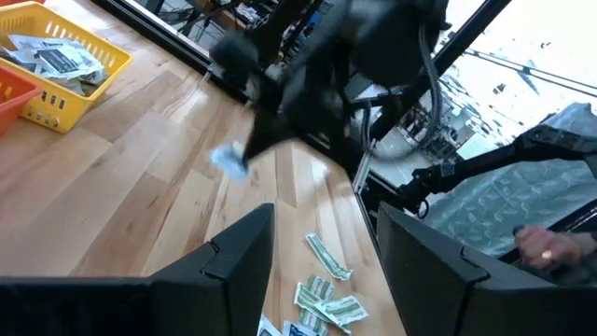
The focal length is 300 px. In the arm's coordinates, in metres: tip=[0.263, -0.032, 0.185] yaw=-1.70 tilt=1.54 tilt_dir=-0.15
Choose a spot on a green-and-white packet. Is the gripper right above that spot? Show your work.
Green-and-white packet: pixel (340, 273)
Spot straight below the gripper: below the picture
Gap right in the picture ≈ 0.183 m
Gap up in the picture ≈ 0.257 m
Picture right, in the arm's axes = (cos(yaw), sin(yaw)) = (cos(-1.70), sin(-1.70)) = (-0.129, -0.992)
Picture up, in the arm's axes = (-sin(yaw), cos(yaw)) = (0.992, -0.129)
Move = gap right * picture right + gap up * picture up = 0.183 * (-0.129, -0.992) + 0.257 * (0.992, -0.129) = (0.231, -0.215) m
Goal = tip + move = (0.263, -0.032) + (0.231, -0.215) = (0.494, -0.247) m
Distance to move = sqrt(0.231^2 + (-0.215)^2) = 0.316 m
Lined up (within 0.02 m)? 0.316 >= 0.02, so no
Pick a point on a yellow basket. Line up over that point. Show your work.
Yellow basket: pixel (59, 106)
Spot straight below the gripper: below the picture
Gap right in the picture ≈ -0.200 m
Gap up in the picture ≈ 0.194 m
Picture right, in the arm's axes = (cos(yaw), sin(yaw)) = (cos(-1.70), sin(-1.70)) = (-0.129, -0.992)
Picture up, in the arm's axes = (-sin(yaw), cos(yaw)) = (0.992, -0.129)
Move = gap right * picture right + gap up * picture up = -0.200 * (-0.129, -0.992) + 0.194 * (0.992, -0.129) = (0.218, 0.173) m
Goal = tip + move = (0.263, -0.032) + (0.218, 0.173) = (0.481, 0.141) m
Distance to move = sqrt(0.218^2 + 0.173^2) = 0.278 m
Lined up already (within 0.02 m)? 0.278 >= 0.02, so no
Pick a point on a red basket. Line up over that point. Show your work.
Red basket: pixel (20, 90)
Spot straight below the gripper: below the picture
Gap right in the picture ≈ -0.214 m
Gap up in the picture ≈ 0.164 m
Picture right, in the arm's axes = (cos(yaw), sin(yaw)) = (cos(-1.70), sin(-1.70)) = (-0.129, -0.992)
Picture up, in the arm's axes = (-sin(yaw), cos(yaw)) = (0.992, -0.129)
Move = gap right * picture right + gap up * picture up = -0.214 * (-0.129, -0.992) + 0.164 * (0.992, -0.129) = (0.190, 0.191) m
Goal = tip + move = (0.263, -0.032) + (0.190, 0.191) = (0.453, 0.159) m
Distance to move = sqrt(0.190^2 + 0.191^2) = 0.269 m
Lined up already (within 0.02 m)? 0.269 >= 0.02, so no
